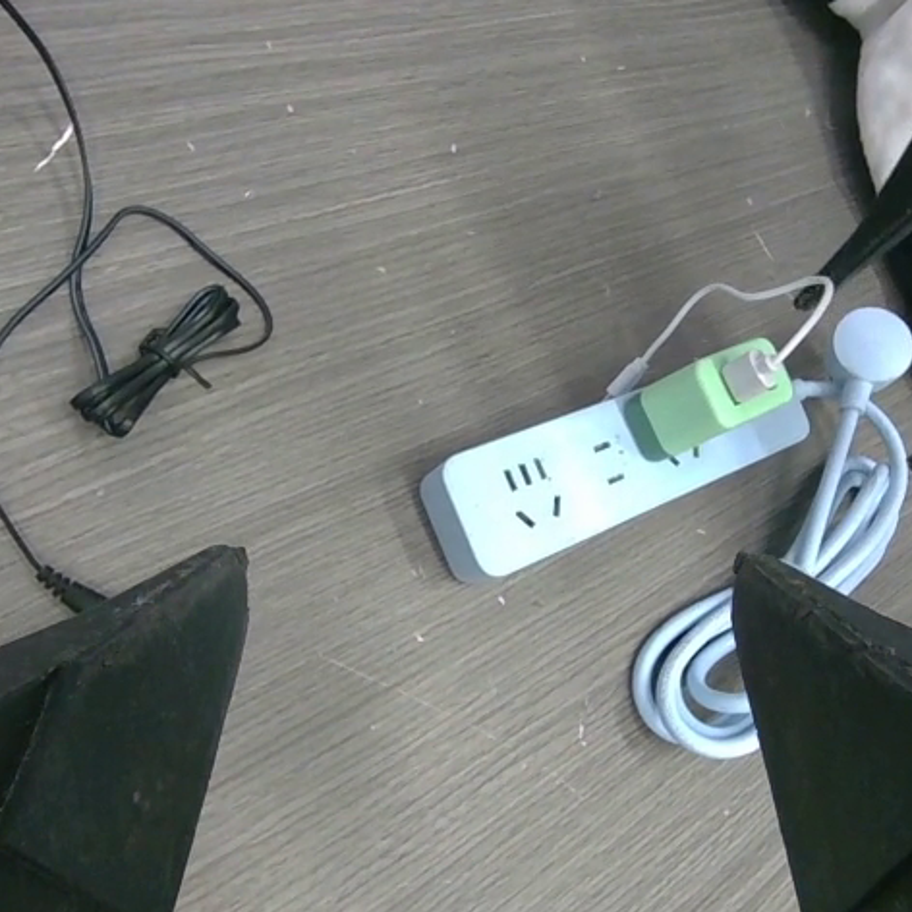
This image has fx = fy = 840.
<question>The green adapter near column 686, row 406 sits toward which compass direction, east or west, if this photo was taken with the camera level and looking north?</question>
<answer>East.</answer>
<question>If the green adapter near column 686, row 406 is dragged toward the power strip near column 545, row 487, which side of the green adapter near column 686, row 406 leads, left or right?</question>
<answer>Left.</answer>
